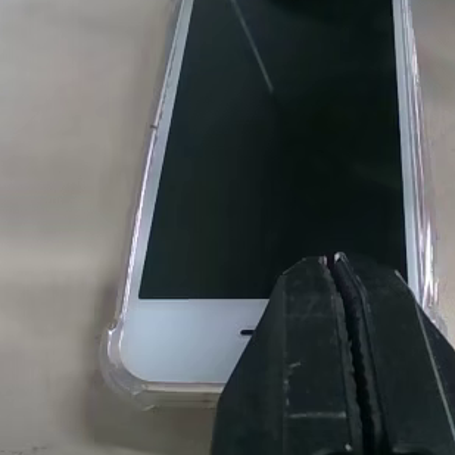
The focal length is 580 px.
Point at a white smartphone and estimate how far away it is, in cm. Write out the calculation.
Pixel: (336, 192)
Edges: (144, 174), (416, 152)
Apparent size = sqrt((416 - 144)**2 + (174 - 152)**2) = 273 px
Physical size ~ 5.7 cm
Depth = focal length * physical size / apparent size = 580 * 5.7 / 273 = 12.1 cm
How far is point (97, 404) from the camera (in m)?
0.108
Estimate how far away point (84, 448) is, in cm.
10.5
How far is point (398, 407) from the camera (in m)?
0.060
